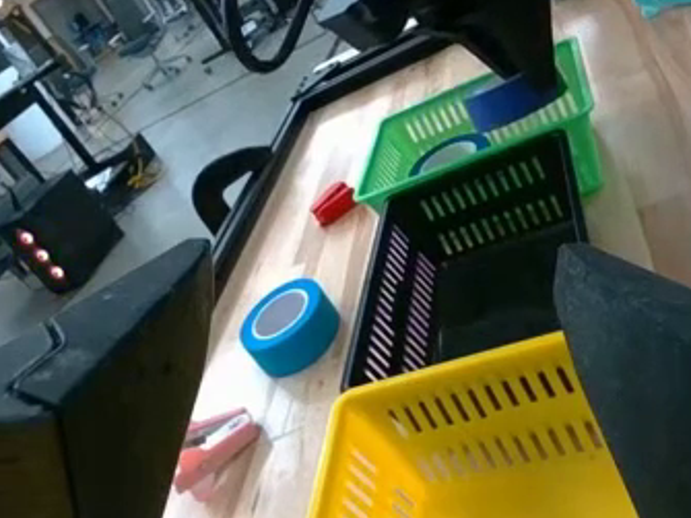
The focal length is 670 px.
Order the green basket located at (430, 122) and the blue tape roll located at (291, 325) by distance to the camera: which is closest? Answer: the blue tape roll
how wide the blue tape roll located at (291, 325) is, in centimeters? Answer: 5.8 cm
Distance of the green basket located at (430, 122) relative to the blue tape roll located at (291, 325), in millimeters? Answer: 185 mm
